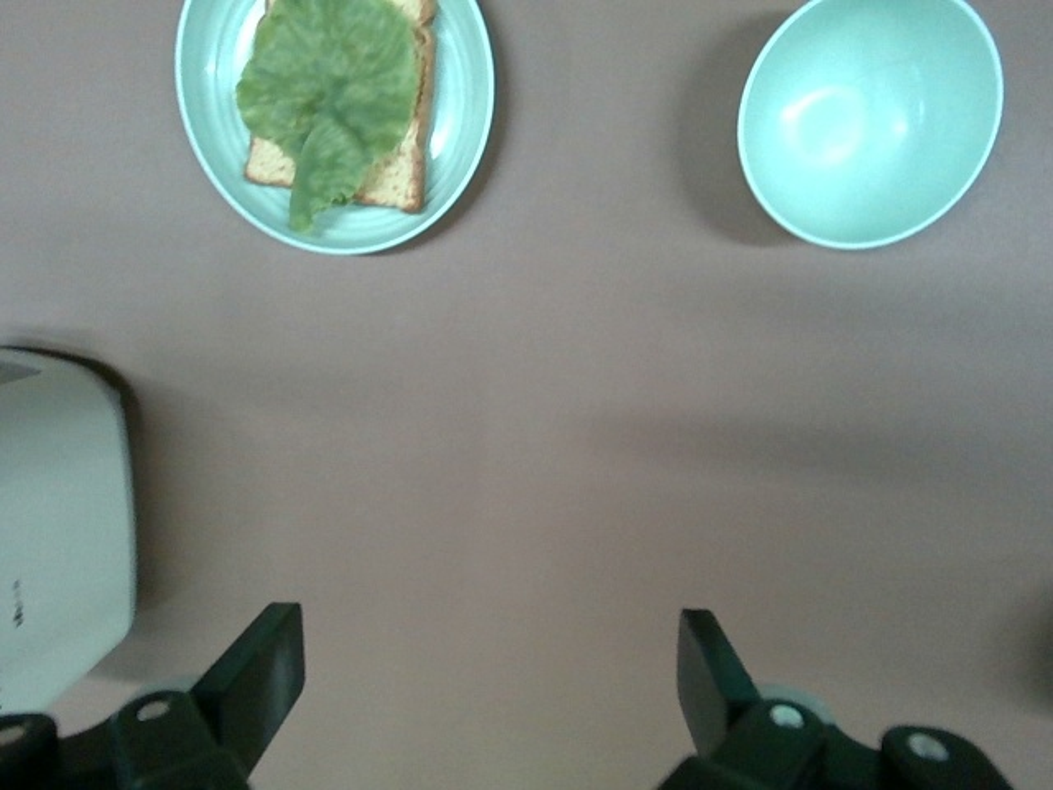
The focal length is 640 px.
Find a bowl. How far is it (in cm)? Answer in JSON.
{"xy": [872, 106], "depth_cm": 37.3}
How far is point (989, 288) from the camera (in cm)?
40.7
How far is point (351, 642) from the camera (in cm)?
52.5
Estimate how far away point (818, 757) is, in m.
0.096
